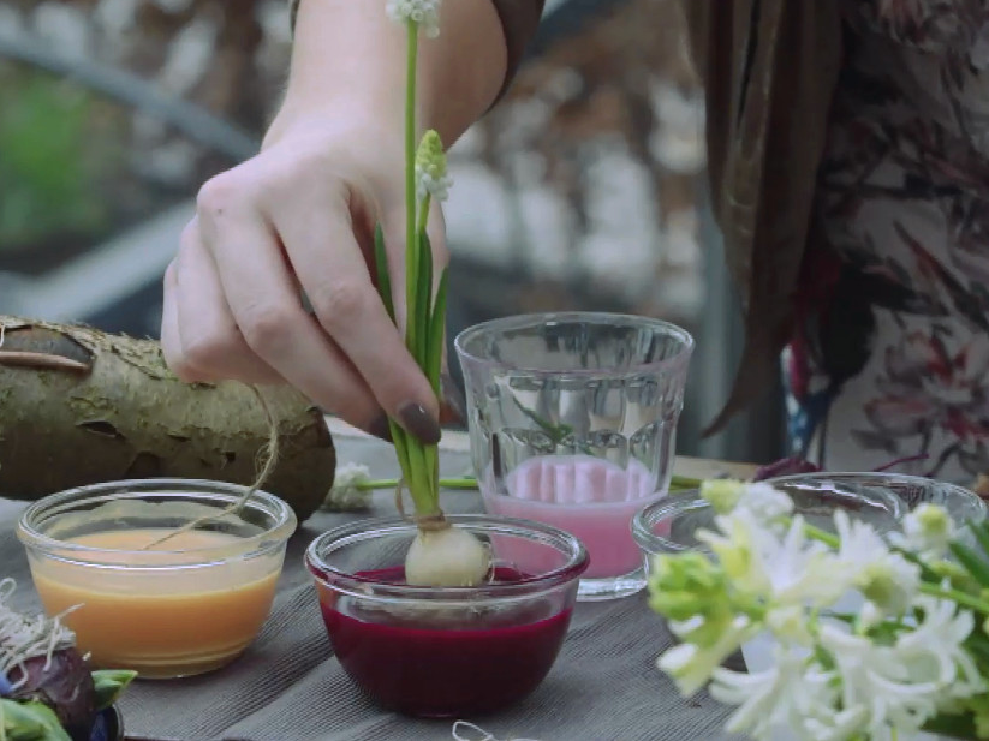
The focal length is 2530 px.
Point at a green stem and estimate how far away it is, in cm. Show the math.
Location: (410, 184)
Edge pixels: (410, 21), (410, 352)
Size in pixels = 352 - 21 = 331 px
Physical size: about 9.8 cm
Distance = focal length * physical size / size in pixels = 2530 * 9.8 / 331 = 74.9 cm
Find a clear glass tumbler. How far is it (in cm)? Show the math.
Location: (576, 428)
Edge pixels: (549, 315), (617, 596)
Size in pixels = sqrt((617 - 549)^2 + (596 - 315)^2) = 289 px
Physical size: about 9.9 cm
Distance = focal length * physical size / size in pixels = 2530 * 9.9 / 289 = 86.7 cm
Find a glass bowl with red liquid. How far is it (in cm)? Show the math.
Location: (447, 620)
Edge pixels: (322, 615), (570, 613)
Size in pixels = sqrt((570 - 322)^2 + (615 - 613)^2) = 248 px
Physical size: about 7.2 cm
Distance = focal length * physical size / size in pixels = 2530 * 7.2 / 248 = 73.5 cm
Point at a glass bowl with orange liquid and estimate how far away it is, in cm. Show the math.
Location: (159, 571)
Edge pixels: (29, 563), (279, 575)
Size in pixels = sqrt((279 - 29)^2 + (575 - 563)^2) = 250 px
Physical size: about 7.7 cm
Distance = focal length * physical size / size in pixels = 2530 * 7.7 / 250 = 77.9 cm
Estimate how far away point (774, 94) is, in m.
0.953
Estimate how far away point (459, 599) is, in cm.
72.8
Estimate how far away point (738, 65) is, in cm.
96.9
